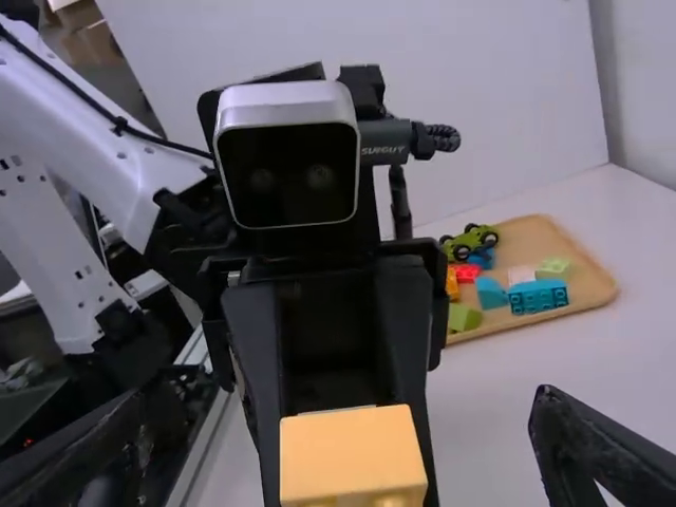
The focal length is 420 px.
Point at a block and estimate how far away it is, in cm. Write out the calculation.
Position in the image: (353, 449)
Endpoints: (280, 455), (421, 455)
Span in the image = 421 - 280 = 141 px
Physical span: about 3.0 cm
Depth = focal length * physical span / span in the image = 420 * 3.0 / 141 = 8.9 cm
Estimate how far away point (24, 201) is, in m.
0.34
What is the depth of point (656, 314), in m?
0.42
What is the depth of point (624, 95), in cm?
70.2
